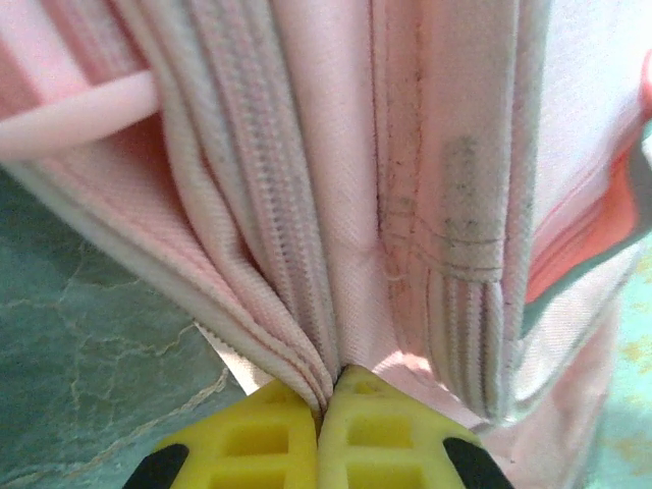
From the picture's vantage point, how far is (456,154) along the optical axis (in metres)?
0.070

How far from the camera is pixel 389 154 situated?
0.259 feet

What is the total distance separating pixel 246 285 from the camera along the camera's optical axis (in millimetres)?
69

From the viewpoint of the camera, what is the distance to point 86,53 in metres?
0.051

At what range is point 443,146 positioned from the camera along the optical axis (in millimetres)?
71

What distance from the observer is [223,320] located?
0.068m

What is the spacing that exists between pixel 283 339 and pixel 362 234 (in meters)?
0.025

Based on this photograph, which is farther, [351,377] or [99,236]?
[351,377]

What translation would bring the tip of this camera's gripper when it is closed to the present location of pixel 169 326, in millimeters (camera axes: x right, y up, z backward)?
(-39, 15, -5)

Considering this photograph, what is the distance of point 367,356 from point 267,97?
0.061 m

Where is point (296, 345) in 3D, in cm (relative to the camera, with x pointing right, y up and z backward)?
(-0.4, -1.9, -7.5)

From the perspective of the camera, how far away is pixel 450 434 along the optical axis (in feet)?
0.208

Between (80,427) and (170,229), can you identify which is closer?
(170,229)

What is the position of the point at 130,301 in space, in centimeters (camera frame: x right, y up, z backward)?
(-4.4, -1.3, -9.2)

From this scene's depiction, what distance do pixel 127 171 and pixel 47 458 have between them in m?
0.064

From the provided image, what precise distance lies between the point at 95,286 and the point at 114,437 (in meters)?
0.035

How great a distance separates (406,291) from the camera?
9.2 cm

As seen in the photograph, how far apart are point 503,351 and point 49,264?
96 millimetres

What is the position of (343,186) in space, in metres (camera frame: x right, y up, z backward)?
(0.004, 0.011, -0.073)

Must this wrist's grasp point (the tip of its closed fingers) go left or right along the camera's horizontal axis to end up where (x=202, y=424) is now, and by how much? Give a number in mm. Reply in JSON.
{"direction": "left", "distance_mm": 22}

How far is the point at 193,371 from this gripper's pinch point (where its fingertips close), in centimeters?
3.6

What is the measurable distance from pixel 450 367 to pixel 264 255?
5.2cm

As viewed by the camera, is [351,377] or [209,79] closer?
[209,79]

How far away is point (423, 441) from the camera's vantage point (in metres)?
0.062
